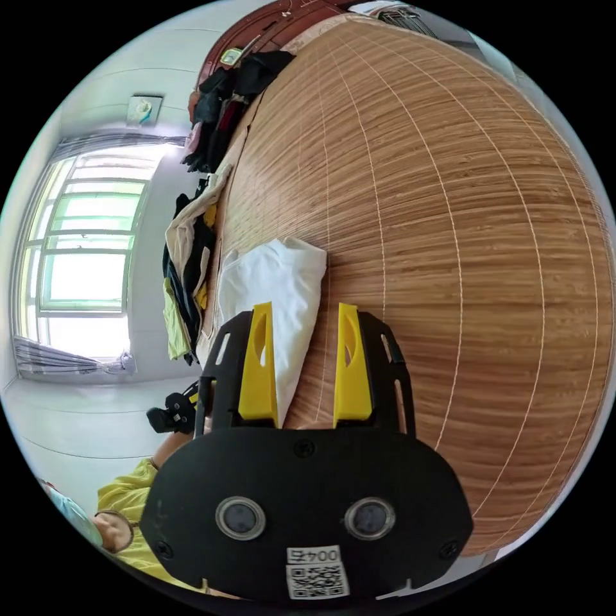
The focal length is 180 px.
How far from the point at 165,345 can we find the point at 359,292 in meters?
2.197

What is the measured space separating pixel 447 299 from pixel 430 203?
8.9cm

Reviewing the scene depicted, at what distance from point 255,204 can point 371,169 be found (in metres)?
0.304

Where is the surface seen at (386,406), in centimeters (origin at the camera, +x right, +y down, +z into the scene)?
(3.0, 3.7, 6.1)

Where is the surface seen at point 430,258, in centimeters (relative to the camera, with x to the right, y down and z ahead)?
(10.2, -4.6, 12.8)

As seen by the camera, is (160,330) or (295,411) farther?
(160,330)

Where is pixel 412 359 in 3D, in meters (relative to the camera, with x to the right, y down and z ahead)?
(0.088, 0.040, 0.137)

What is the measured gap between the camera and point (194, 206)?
61.8 cm

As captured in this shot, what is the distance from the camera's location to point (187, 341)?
0.758m

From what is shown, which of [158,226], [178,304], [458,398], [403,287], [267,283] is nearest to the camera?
[458,398]

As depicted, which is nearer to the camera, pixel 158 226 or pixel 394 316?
pixel 394 316

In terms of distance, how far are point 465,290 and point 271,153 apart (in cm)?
50.1

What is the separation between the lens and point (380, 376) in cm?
7.2

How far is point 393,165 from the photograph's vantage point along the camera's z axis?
0.470 ft

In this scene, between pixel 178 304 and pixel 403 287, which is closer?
pixel 403 287

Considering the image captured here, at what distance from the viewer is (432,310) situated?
0.127 m

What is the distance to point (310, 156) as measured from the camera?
0.778 ft

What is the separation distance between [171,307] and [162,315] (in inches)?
43.90

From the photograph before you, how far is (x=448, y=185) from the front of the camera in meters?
0.106

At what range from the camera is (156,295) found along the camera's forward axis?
1.504m

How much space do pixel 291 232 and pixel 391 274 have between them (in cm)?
17.9

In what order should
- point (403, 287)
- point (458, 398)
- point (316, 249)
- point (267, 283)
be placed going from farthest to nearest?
point (267, 283) → point (316, 249) → point (403, 287) → point (458, 398)

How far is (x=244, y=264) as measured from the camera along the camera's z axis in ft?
1.073
